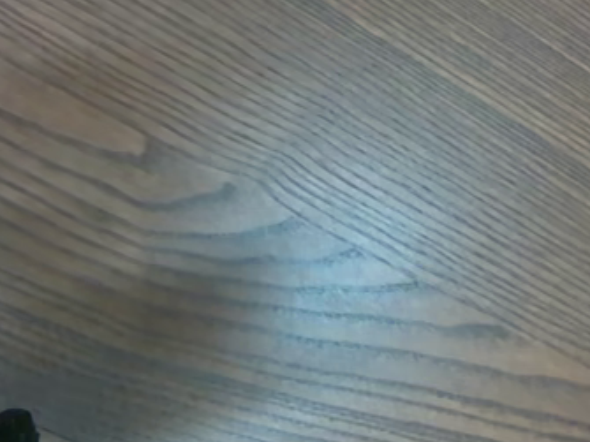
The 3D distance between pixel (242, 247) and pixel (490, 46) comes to 150 millimetres.
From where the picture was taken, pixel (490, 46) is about 269 millimetres away.
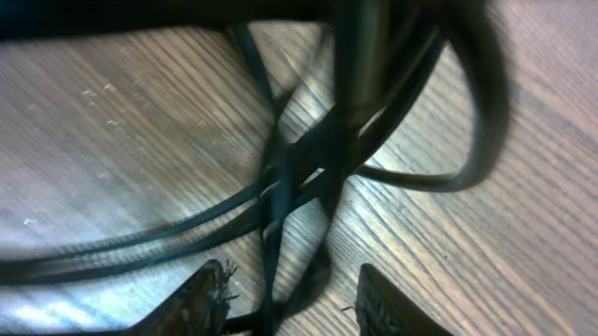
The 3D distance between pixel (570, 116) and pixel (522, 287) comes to 122 millimetres.
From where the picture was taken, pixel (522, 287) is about 193 millimetres away.
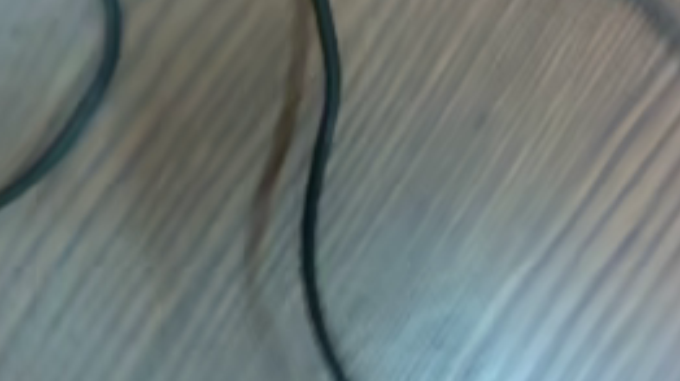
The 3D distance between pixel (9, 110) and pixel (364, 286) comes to 130 millimetres.
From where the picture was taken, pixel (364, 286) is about 290 millimetres away.
